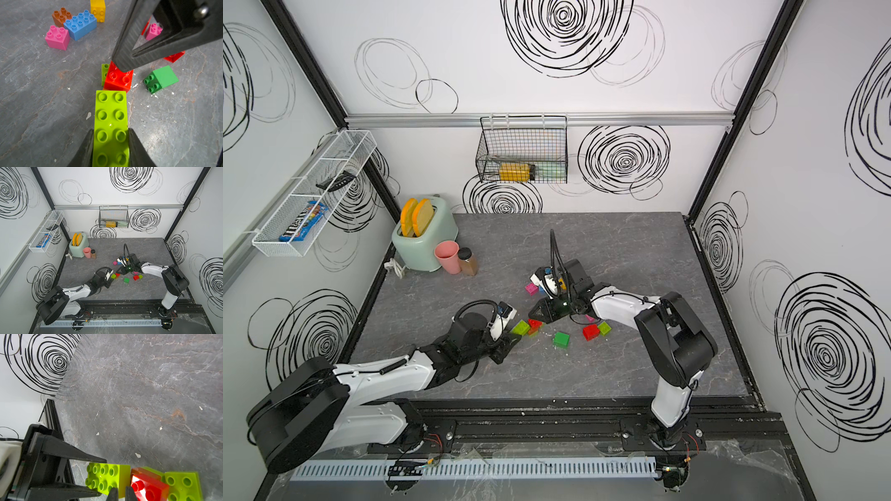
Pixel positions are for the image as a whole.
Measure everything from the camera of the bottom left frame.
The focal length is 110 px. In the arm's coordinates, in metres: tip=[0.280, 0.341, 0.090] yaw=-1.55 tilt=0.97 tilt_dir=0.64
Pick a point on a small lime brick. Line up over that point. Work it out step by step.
Small lime brick: at (184, 489)
Going straight down, the gripper lands at: (137, 487)
Offset right in the picture ≈ 0.035 m
Offset up in the picture ≈ -0.002 m
Picture right, in the arm's axes = (cos(yaw), sin(yaw)) = (cos(-1.55), sin(-1.55)) = (0.021, -1.000)
Picture up, in the arm's axes = (-sin(yaw), cos(yaw)) = (1.000, 0.021)
Move = offset right · picture right + offset up · picture up = 0.035 · (0.021, -1.000) + (-0.002) · (1.000, 0.021) = (-0.001, -0.035) m
New position = tip + move = (0.280, 0.341) + (-0.001, -0.035) = (0.279, 0.306) m
Distance to move = √((-0.001)² + (-0.035)²) = 0.035 m
Already lined up (within 0.02 m)? 0.035 ≥ 0.02, so no
